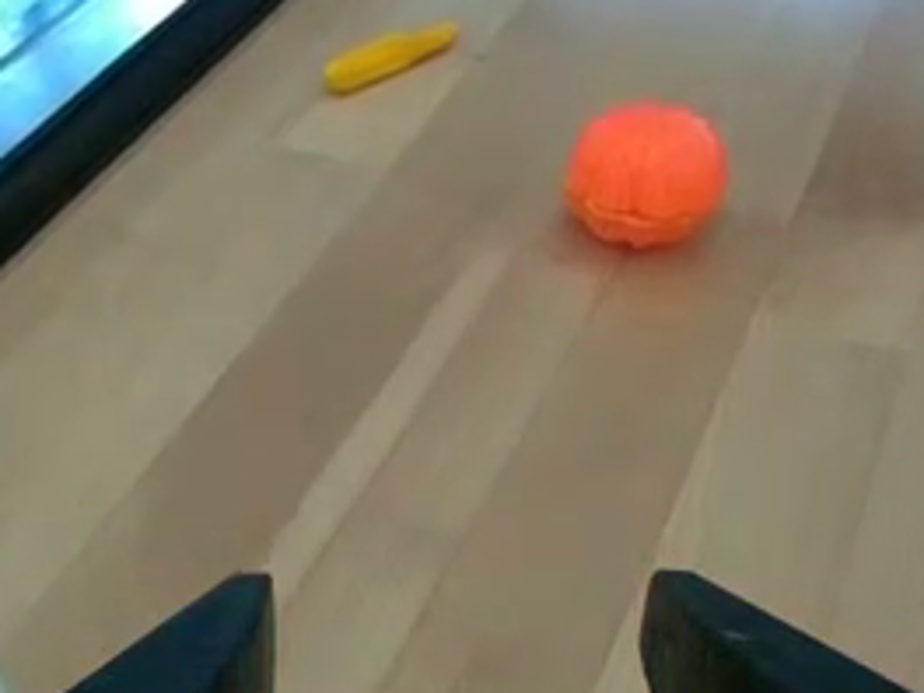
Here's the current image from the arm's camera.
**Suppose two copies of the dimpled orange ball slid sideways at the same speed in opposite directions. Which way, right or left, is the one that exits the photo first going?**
right

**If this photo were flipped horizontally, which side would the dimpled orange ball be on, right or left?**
left

